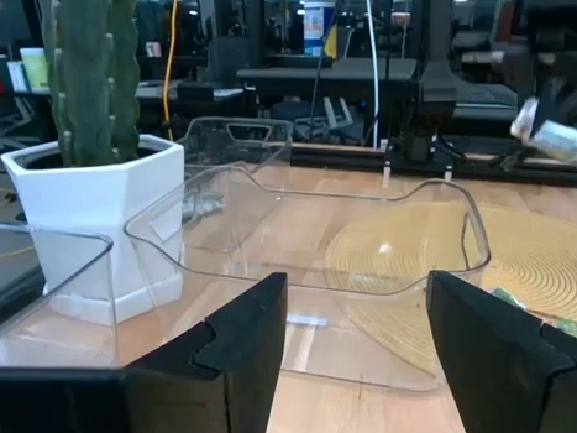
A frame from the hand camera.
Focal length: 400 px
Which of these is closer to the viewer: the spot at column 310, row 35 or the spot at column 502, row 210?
spot at column 502, row 210
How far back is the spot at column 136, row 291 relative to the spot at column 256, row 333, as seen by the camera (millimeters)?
294
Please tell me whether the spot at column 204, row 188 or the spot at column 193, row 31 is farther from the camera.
spot at column 193, row 31
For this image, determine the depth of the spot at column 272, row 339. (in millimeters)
85
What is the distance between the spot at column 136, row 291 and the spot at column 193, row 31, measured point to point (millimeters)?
3397
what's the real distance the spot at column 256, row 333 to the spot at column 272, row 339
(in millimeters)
15
